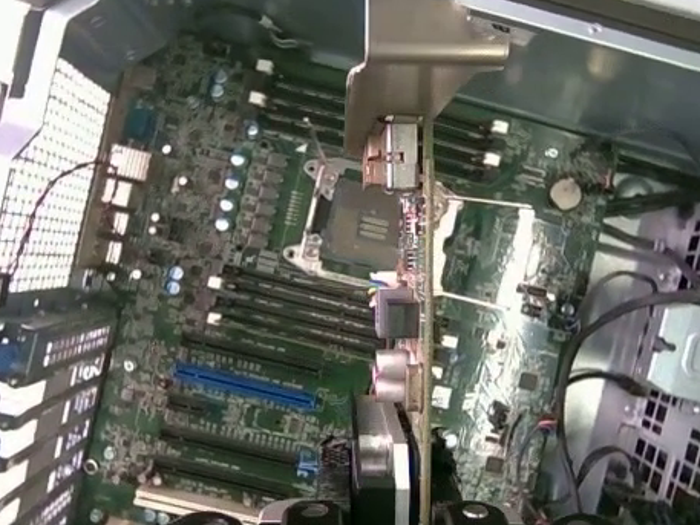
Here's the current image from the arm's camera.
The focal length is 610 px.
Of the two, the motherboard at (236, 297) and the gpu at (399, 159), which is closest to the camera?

The gpu

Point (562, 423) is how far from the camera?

37.7 cm

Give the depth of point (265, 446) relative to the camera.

38.1 cm

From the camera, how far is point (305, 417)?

38.1 cm

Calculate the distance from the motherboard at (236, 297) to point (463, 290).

14.3 cm

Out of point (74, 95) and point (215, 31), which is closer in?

Point (74, 95)

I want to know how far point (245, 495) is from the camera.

37.9 cm

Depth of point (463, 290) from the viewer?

38.2 cm

